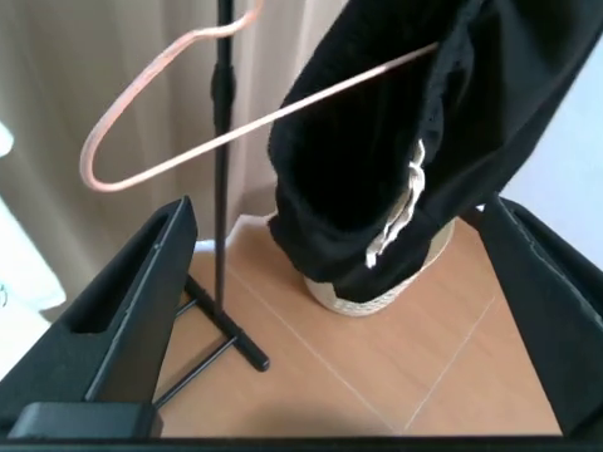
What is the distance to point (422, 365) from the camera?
3.931ft

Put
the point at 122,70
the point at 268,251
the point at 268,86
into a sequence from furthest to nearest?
the point at 268,251 → the point at 268,86 → the point at 122,70

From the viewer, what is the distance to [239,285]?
126.8 centimetres

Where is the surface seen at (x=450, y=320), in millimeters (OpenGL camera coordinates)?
(484, -308, -1304)

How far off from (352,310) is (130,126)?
0.78 m

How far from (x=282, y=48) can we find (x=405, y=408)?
97.9cm

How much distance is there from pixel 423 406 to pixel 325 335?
0.33 metres

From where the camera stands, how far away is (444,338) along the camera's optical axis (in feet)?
4.15

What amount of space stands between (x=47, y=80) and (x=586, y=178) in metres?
1.35

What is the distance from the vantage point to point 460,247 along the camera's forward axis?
1.48m

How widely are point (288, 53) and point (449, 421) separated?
1048mm

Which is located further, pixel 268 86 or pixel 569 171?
pixel 569 171

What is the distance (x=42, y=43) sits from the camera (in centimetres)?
59.5

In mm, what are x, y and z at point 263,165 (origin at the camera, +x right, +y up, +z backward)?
(-109, 178, -1202)

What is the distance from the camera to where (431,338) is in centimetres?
125.7

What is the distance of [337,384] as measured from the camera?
111.5 cm

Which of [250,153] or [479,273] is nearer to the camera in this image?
[250,153]

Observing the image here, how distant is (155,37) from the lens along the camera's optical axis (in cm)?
72.9

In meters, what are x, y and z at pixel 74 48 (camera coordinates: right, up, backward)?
(-0.337, 0.265, -0.611)

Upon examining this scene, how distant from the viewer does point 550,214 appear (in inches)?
51.50

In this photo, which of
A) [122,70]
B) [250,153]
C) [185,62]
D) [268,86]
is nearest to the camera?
[122,70]

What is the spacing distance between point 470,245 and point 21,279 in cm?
136.2

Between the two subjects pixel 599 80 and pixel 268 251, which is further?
pixel 268 251
